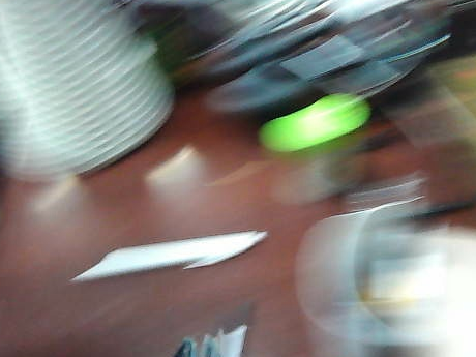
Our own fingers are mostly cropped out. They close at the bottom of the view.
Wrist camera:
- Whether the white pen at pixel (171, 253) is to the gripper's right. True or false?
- false
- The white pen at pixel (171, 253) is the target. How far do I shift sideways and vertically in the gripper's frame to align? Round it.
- 0.06 m to the left and 0.21 m down
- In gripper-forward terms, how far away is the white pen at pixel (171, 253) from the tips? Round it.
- 0.27 m
